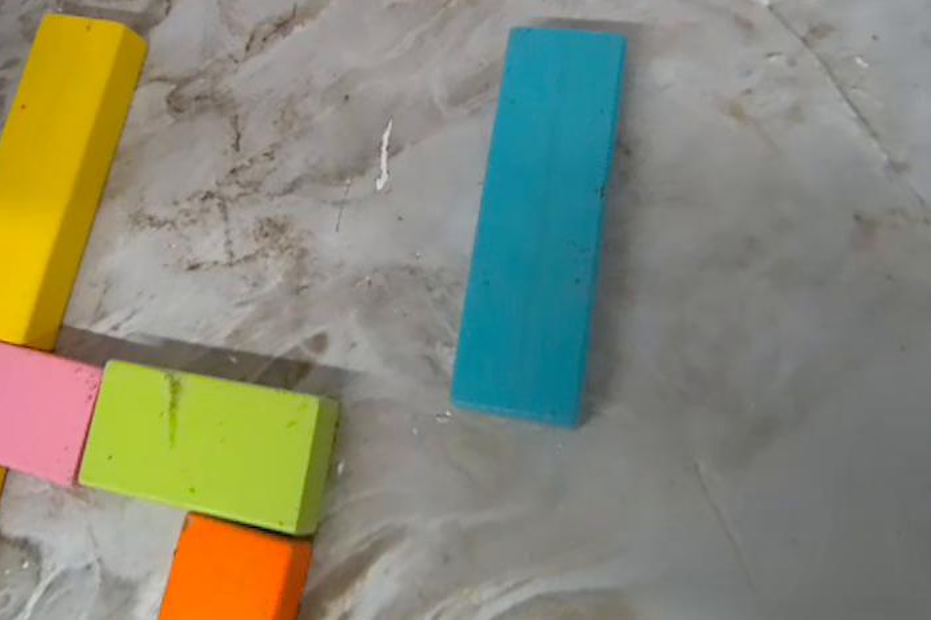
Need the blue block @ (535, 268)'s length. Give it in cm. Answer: 8.8 centimetres
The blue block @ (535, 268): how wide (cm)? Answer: 2.9 centimetres
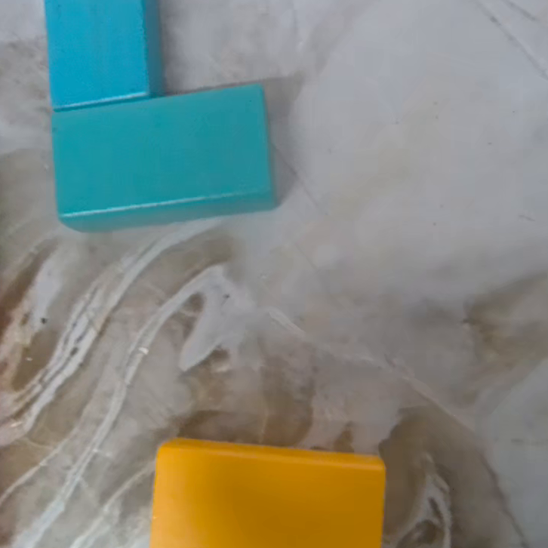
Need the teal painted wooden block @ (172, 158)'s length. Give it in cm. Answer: 5.9 centimetres
